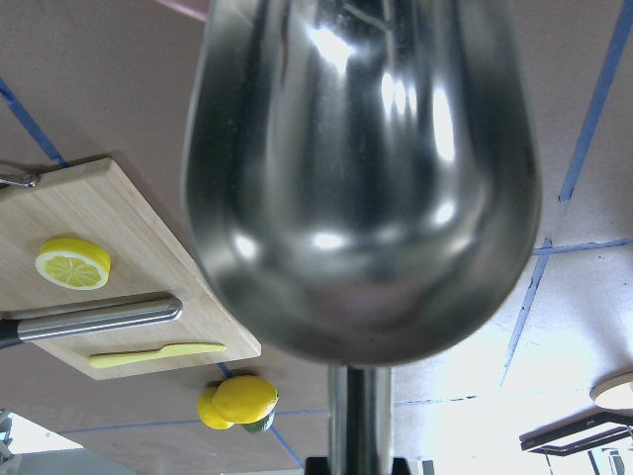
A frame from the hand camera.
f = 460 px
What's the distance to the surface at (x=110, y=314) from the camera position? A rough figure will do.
around 0.46 metres
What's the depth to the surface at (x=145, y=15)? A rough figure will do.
around 0.26 metres
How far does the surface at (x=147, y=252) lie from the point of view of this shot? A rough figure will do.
around 0.41 metres
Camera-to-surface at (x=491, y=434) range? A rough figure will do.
around 0.94 metres
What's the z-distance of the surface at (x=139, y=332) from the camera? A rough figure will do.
around 0.52 metres
